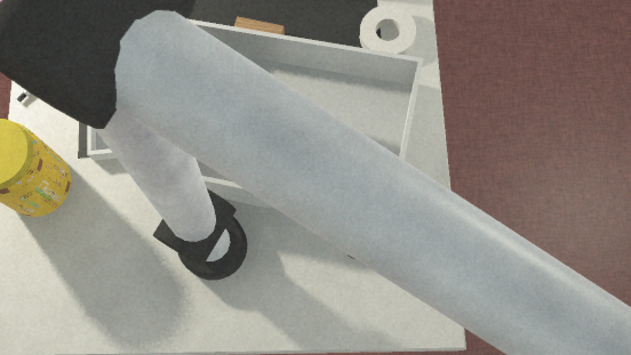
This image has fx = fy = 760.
Input: How far is point x=461, y=316 from the jar near x=15, y=168? Measure in metres. Number only.
Output: 0.630
Input: Which is nearer in depth, point x=461, y=316 or the jar near x=15, y=168?
Output: point x=461, y=316
Input: Find the distance between point x=270, y=48 and the camera. Measure in metres. Number only.
Output: 0.953
Input: What depth does the camera see point x=38, y=216 at? Measure in metres. Number only.
Output: 0.936
Input: What depth would a depth sensor at the camera report for point x=62, y=188? Measure in metres. Number only.
Output: 0.923
Input: What's the range from the camera to point x=439, y=26? Measure in metres. Number only.
Output: 2.024
Input: Hey, which is nearer the camera, point x=135, y=164 or point x=374, y=27?
Output: point x=135, y=164
